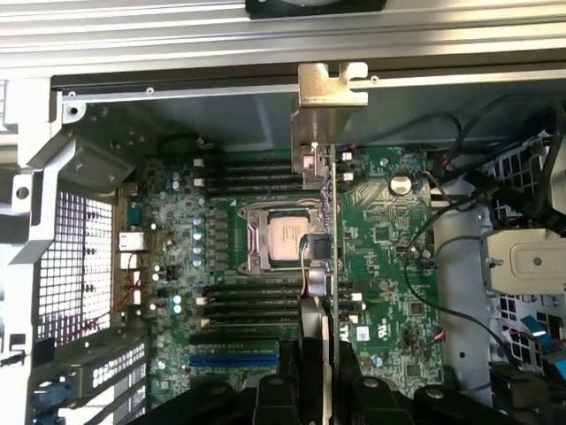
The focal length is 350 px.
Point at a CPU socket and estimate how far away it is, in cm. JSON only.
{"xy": [278, 225], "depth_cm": 34.5}
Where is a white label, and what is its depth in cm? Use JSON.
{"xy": [363, 331], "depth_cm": 33.6}
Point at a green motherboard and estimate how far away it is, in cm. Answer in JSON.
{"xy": [223, 338], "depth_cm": 33.8}
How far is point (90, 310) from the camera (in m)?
0.285
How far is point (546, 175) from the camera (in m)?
0.260
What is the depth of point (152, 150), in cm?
34.5
